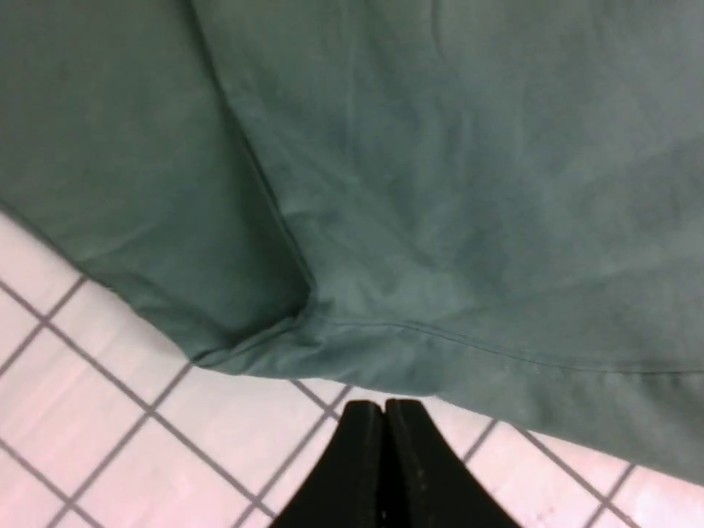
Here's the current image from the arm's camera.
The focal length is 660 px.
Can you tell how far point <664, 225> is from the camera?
256 millimeters.
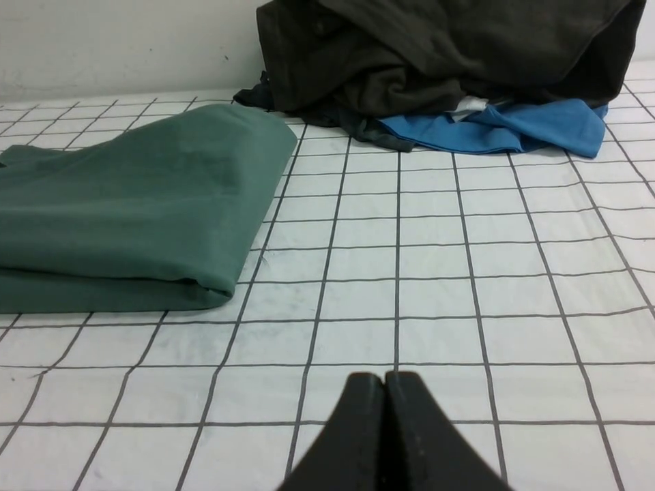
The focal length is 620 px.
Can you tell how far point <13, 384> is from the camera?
354 millimeters.
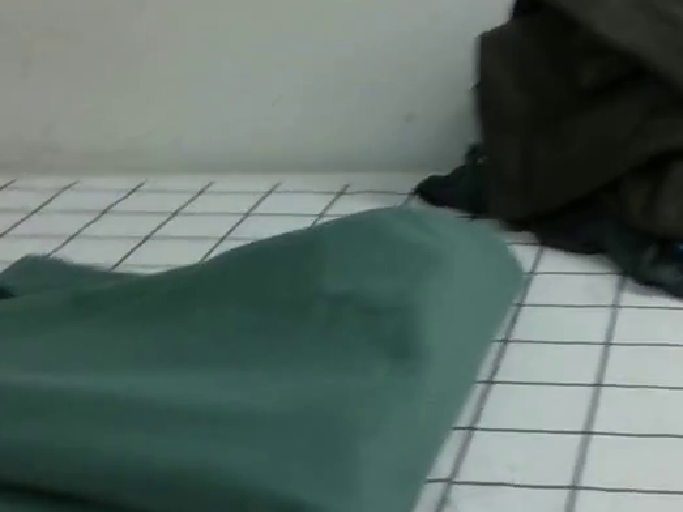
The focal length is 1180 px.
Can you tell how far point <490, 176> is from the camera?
674 millimeters.
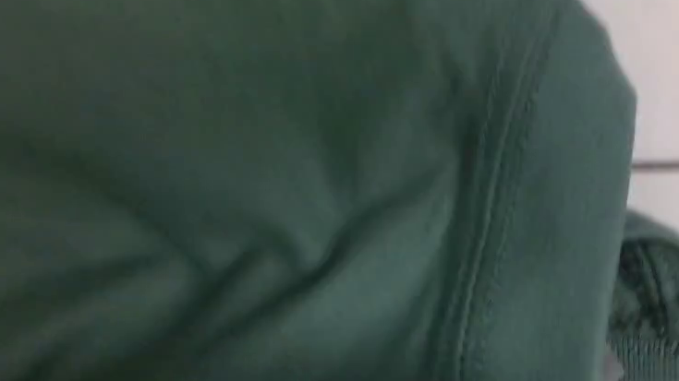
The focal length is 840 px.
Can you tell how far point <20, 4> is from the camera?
188 millimeters.
